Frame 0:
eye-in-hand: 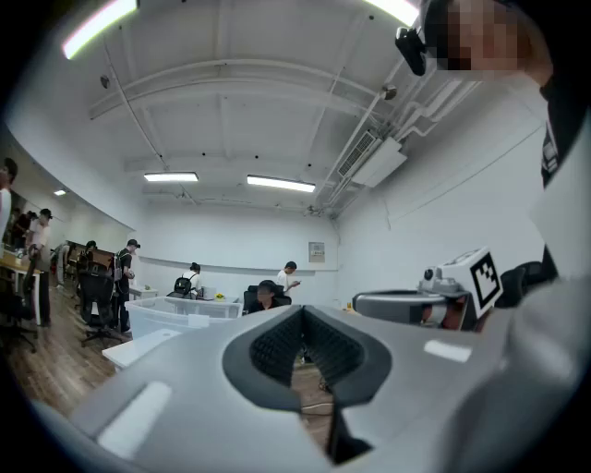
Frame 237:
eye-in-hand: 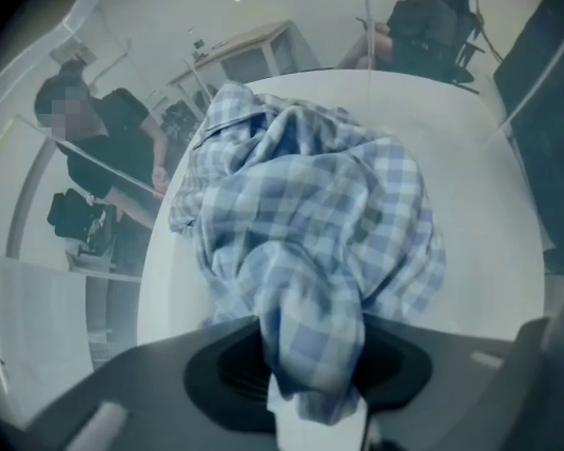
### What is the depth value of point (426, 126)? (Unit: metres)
approx. 0.33m

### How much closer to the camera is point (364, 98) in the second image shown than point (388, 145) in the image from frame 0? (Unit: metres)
1.02m

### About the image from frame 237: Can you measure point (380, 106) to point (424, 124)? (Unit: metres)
approx. 0.16m

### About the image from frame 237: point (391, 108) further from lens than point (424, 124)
yes

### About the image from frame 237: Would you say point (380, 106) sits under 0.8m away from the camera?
yes

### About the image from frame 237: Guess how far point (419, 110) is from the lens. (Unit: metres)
approx. 0.36m

